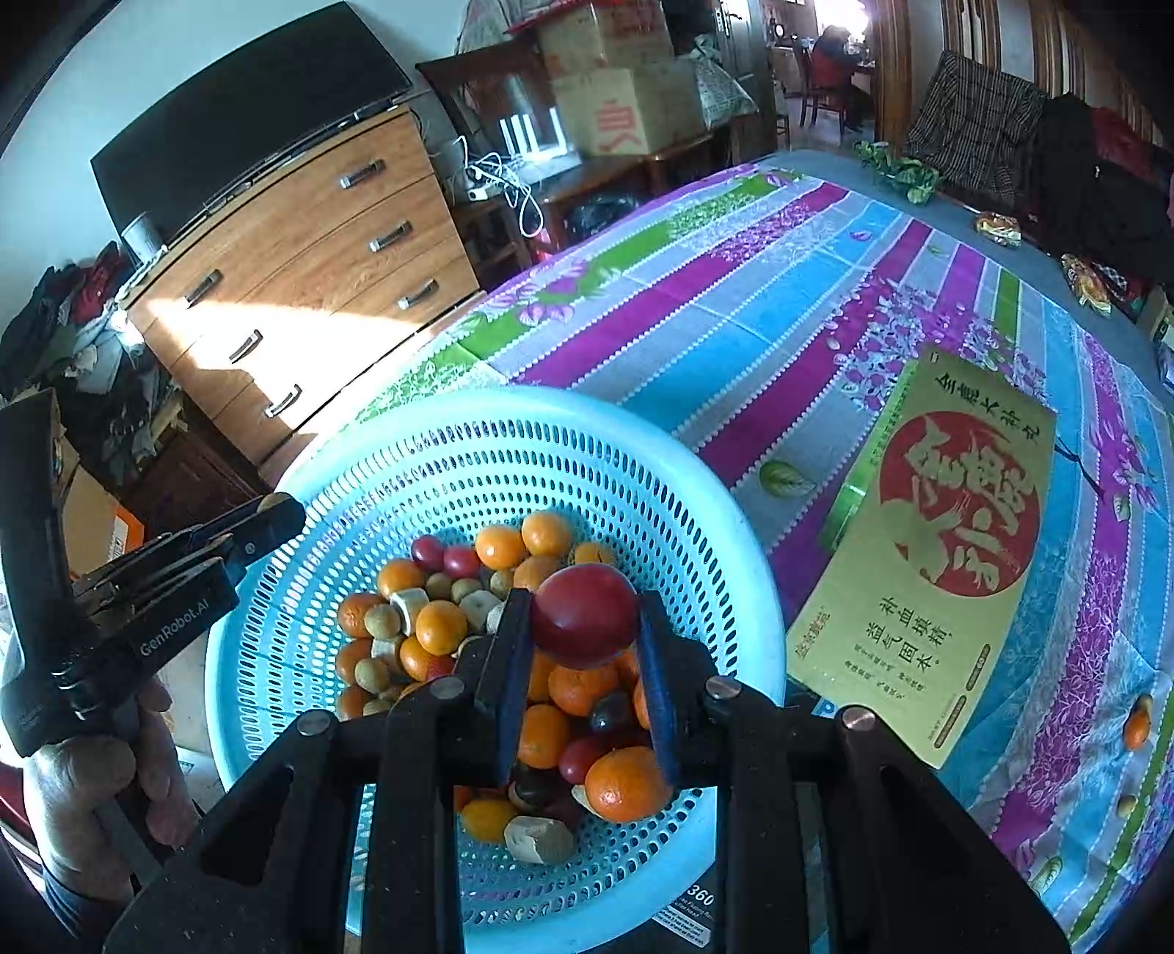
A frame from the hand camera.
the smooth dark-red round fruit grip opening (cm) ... 2.7
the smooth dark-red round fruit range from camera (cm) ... 10.7
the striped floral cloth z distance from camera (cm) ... 46.3
